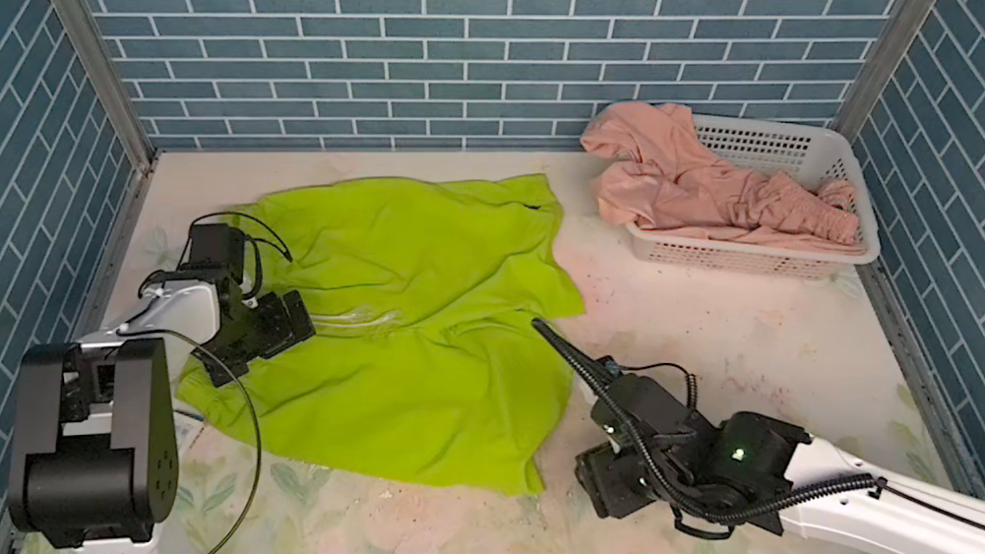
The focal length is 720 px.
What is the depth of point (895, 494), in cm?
50.4
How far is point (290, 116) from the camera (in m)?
1.236
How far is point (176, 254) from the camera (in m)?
1.118
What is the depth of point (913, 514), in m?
0.490
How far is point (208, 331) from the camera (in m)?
0.686
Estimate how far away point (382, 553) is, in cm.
83.1
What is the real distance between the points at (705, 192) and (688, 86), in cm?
17.7
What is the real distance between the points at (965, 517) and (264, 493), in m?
0.708
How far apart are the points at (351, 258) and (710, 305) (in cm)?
53.1
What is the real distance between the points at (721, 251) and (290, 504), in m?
0.659
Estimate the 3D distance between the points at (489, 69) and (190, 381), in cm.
63.6
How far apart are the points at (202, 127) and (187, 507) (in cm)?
64.6
